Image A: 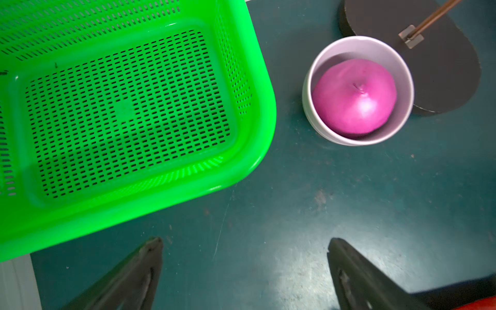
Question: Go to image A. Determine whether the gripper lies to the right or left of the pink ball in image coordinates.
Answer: left

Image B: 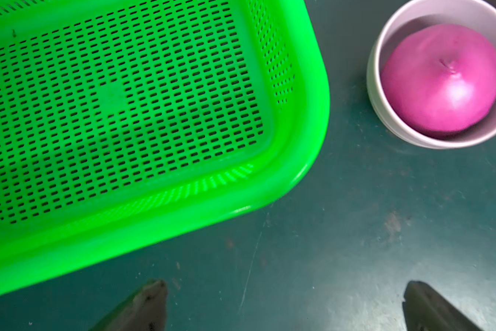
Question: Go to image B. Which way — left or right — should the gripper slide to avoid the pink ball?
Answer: left

